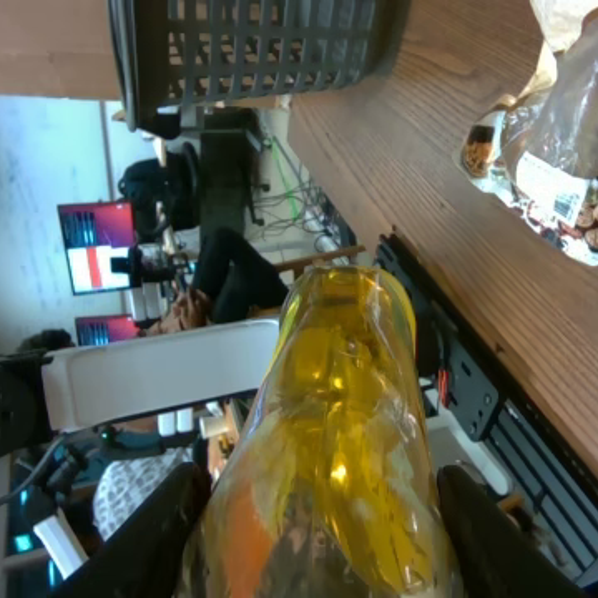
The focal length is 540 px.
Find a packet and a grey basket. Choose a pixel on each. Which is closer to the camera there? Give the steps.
Packet: at (550, 148), depth ≈ 33.8 cm
Grey basket: at (203, 50), depth ≈ 48.3 cm
Compare the depths: 33.8 < 48.3
Closer: packet
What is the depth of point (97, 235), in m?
3.658
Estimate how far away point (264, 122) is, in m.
3.109
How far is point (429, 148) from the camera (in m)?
0.546
